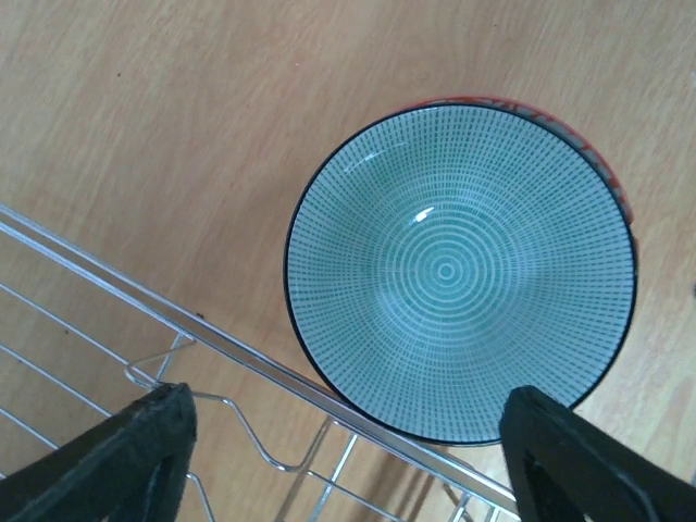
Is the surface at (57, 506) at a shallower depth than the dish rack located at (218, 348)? yep
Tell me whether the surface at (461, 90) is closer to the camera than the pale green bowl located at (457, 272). nope
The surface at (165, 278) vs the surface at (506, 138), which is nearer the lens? surface at (506, 138)
